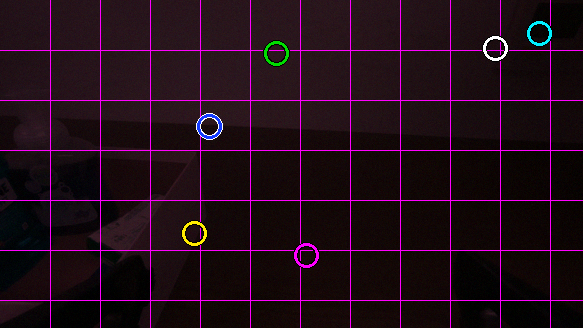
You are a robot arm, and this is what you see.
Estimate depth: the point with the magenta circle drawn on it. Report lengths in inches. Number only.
12.8
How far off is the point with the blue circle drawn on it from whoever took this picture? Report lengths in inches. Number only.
24.9
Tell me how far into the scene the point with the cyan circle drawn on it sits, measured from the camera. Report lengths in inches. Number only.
19.4
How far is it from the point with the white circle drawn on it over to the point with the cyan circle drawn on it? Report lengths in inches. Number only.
2.5
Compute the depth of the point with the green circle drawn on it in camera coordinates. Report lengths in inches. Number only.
21.9
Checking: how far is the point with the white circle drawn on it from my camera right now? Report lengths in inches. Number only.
20.6
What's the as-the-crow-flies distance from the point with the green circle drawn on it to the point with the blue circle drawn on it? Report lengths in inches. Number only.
8.2
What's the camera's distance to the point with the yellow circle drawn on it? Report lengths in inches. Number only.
13.2
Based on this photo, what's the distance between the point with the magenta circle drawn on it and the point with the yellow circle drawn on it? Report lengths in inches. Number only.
5.1
